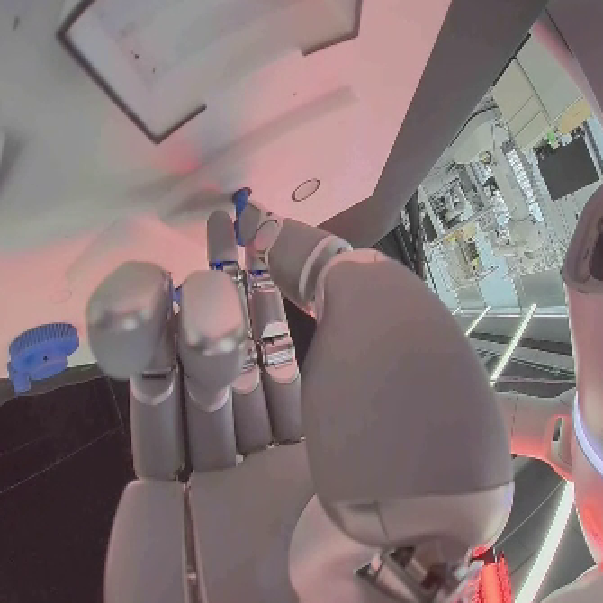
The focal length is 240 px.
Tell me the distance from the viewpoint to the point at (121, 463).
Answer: 25.8in
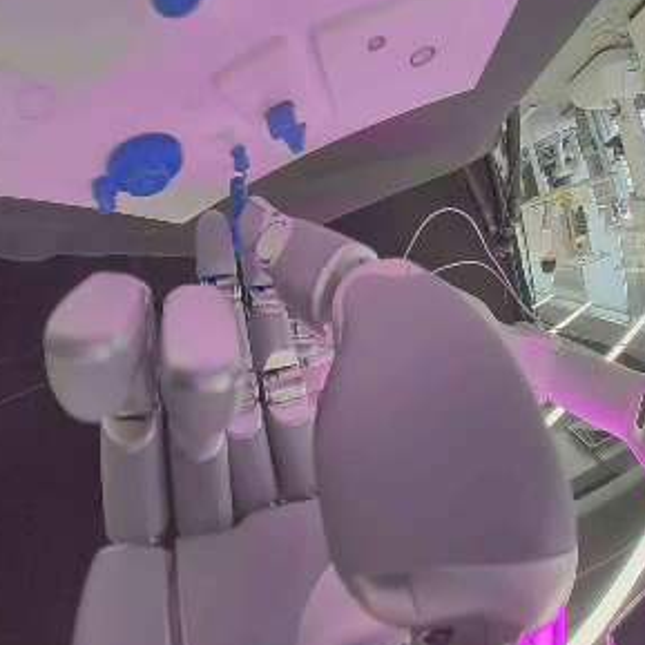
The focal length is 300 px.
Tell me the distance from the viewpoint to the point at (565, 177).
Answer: 95.4in
